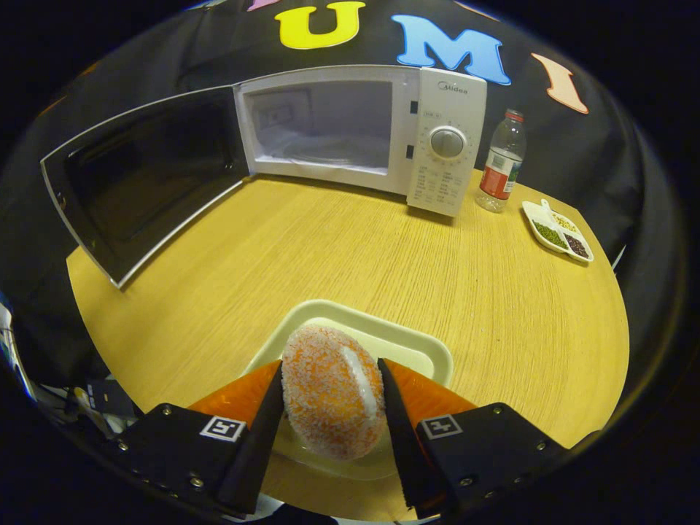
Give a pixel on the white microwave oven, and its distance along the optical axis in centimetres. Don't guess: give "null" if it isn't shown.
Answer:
(366, 131), 41.5 cm
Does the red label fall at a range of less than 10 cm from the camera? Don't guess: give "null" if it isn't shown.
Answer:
No.
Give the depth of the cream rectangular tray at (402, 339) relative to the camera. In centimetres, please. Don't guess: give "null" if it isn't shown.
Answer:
18.3 cm.
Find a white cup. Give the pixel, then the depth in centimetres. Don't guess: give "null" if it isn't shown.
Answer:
null
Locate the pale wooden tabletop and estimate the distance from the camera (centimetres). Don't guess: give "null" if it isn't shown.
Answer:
(373, 255), 26.7 cm
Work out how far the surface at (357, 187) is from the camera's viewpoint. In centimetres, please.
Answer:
38.7 cm.
